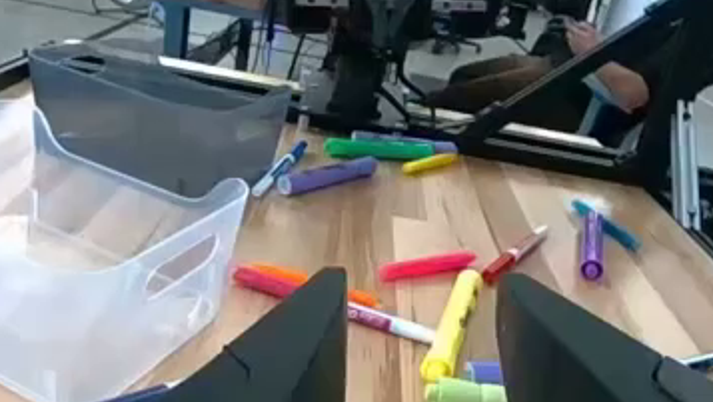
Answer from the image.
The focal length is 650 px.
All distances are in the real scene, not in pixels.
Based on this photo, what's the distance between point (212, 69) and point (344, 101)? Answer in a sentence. The vector from point (212, 69) to point (344, 101) has a length of 20.1 cm.
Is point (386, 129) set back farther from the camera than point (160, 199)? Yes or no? Yes
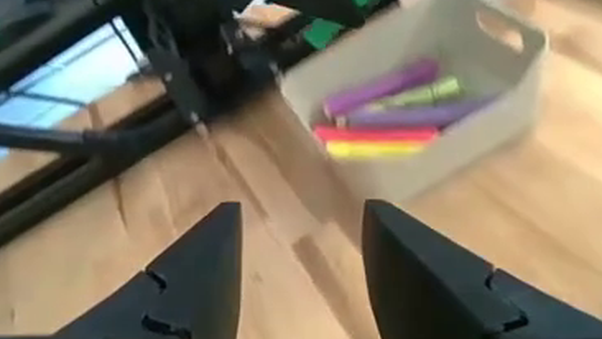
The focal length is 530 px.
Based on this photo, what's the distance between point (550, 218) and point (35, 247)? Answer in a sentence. The vector from point (550, 218) to point (35, 247) has a length of 49.9 cm.
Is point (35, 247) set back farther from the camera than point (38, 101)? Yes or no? No
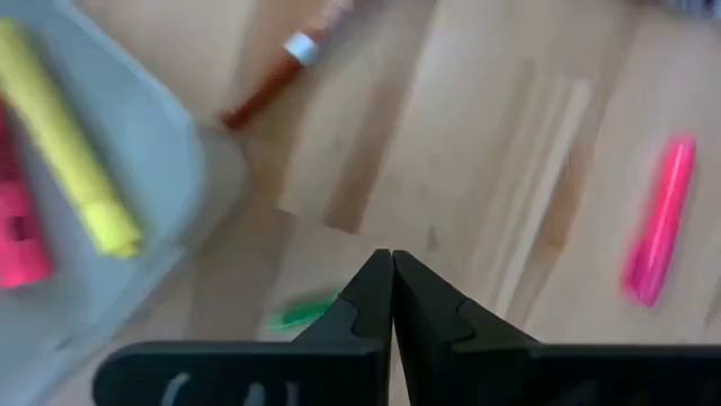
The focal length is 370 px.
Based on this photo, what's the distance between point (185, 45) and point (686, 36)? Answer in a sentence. The vector from point (185, 45) to point (686, 36) has a length of 25.2 cm.
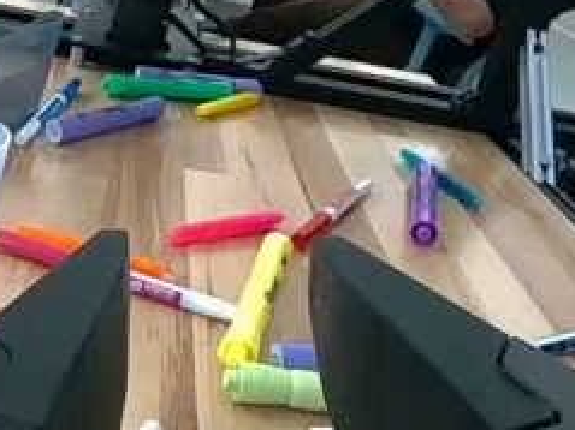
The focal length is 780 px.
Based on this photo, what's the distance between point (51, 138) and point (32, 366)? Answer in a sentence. The vector from point (51, 138) to point (32, 366) has a length of 50.3 cm.
